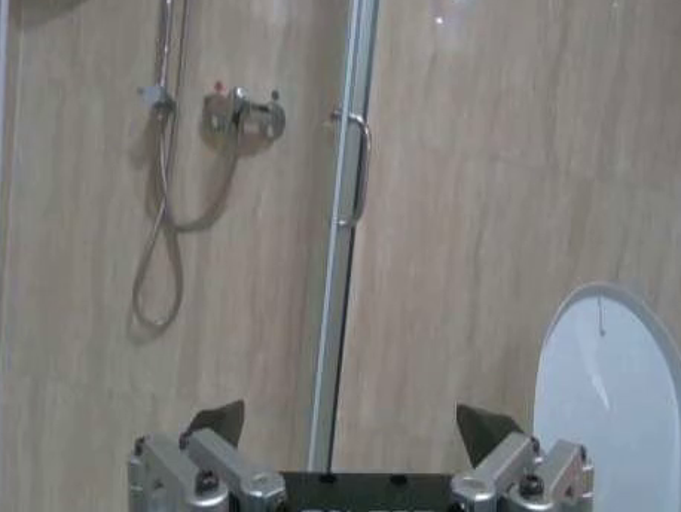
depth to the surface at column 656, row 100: 1.34 meters
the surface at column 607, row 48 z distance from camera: 1.32 meters
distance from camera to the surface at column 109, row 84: 1.20 meters
